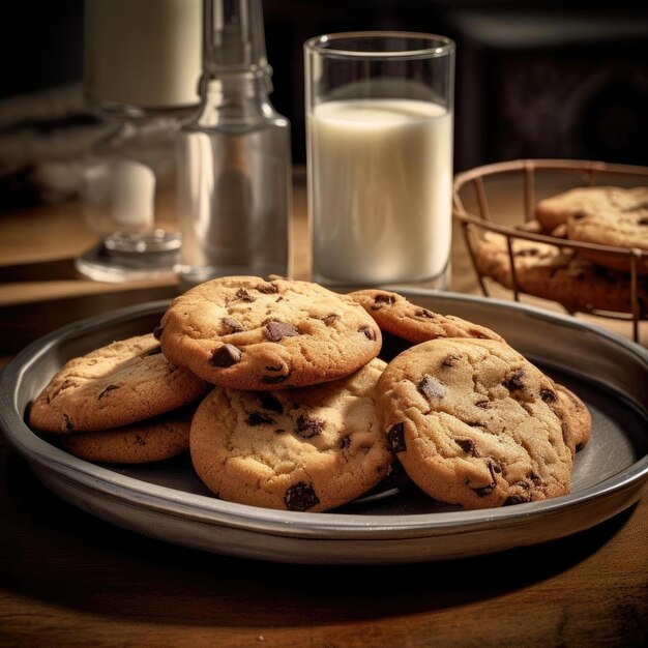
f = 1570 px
Estimate depth: the point at (176, 321).
Answer: 60.3 cm
Tell me how far it is between the glass of milk at (379, 157) and the chocolate chip cookie at (267, 332).
Answer: 22.6 cm
How far is the glass of milk at (379, 157) from where the picture was taken?
Answer: 79.4 cm
